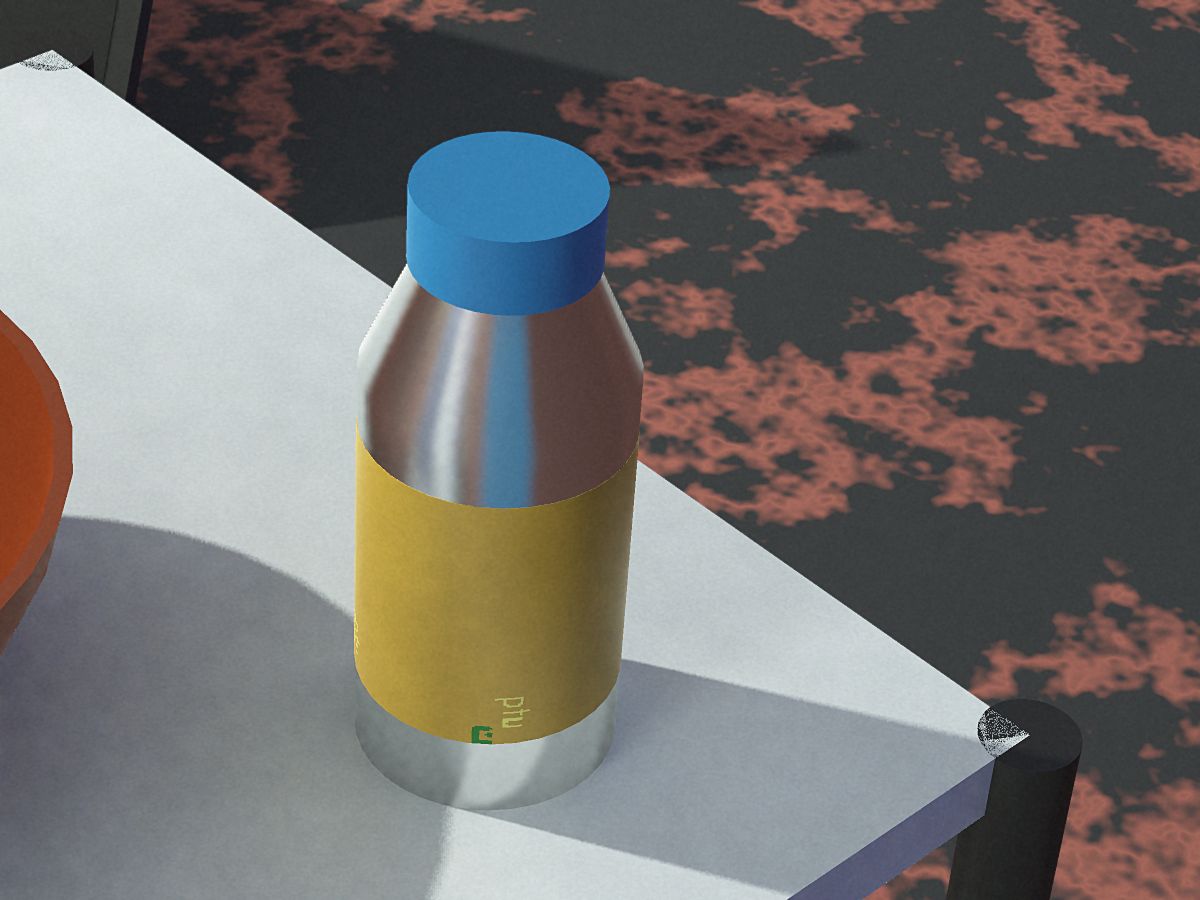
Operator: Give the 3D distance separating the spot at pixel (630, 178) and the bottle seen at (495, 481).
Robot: ~25.5 inches
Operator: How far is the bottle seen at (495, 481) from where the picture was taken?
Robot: ~17.9 inches
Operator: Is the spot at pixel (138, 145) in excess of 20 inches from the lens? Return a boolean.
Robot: true
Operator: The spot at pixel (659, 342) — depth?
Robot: ~40.0 inches
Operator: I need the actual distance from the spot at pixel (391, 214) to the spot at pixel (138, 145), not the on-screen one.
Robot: ~16.5 inches
